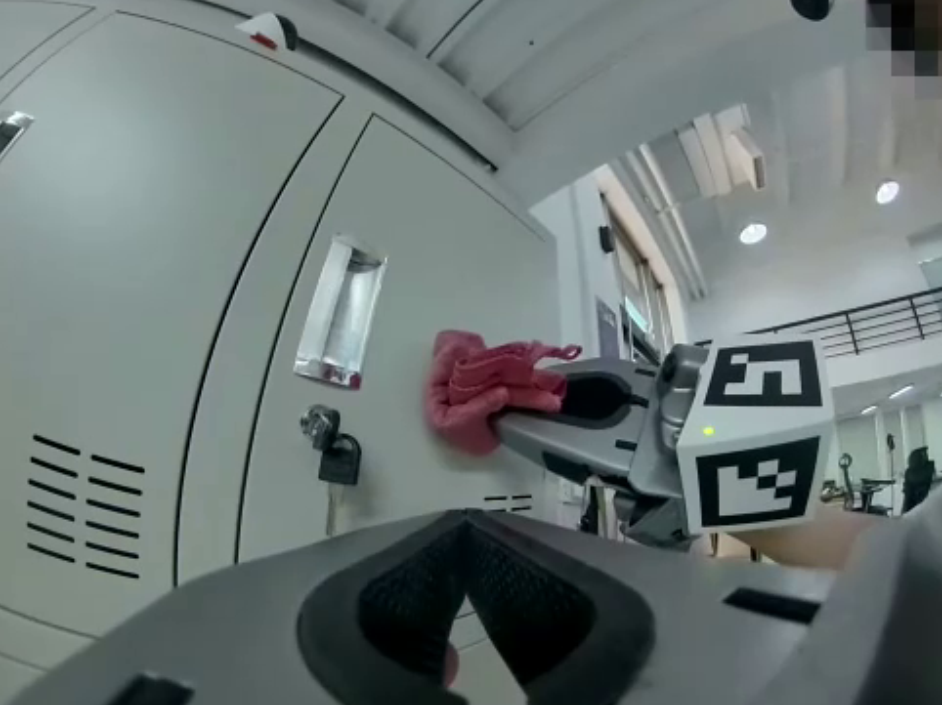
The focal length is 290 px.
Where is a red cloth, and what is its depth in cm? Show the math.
Position in the image: (473, 383)
Edges: (426, 387), (560, 405)
Apparent span = sqrt((560 - 426)**2 + (405 - 387)**2) = 135 px
True span ~ 8.9 cm
Depth = focal length * true span / apparent span = 290 * 8.9 / 135 = 19.1 cm
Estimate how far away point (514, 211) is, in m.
0.337
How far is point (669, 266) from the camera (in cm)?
374.4
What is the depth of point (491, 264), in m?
0.289
